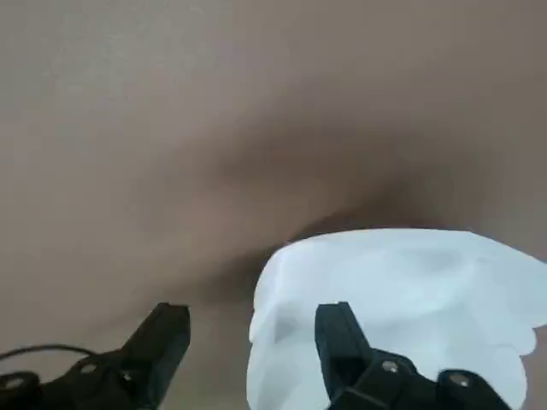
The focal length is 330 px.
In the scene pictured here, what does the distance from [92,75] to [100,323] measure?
135 mm

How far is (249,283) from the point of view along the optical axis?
0.617 feet

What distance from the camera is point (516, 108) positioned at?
0.538ft

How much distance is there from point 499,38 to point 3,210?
0.835 feet

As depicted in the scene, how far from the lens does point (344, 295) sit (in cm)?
17.9

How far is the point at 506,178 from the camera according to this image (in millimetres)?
176

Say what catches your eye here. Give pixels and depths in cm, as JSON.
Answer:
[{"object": "snack box", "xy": [402, 291], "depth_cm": 18.0}]

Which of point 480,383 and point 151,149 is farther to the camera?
point 151,149

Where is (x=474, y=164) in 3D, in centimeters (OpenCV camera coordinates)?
(10.5, -2.3, 17.3)

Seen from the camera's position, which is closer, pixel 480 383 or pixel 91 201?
pixel 480 383

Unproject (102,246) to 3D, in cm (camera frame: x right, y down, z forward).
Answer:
(-9.2, 2.0, 17.5)

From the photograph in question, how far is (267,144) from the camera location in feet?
0.532

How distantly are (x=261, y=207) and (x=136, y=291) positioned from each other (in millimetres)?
86

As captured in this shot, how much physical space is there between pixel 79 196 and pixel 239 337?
4.71 inches

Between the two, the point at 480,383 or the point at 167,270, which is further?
the point at 167,270

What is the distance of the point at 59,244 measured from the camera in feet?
0.567

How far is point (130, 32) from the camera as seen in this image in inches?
5.60

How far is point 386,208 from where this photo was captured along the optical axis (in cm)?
17.8
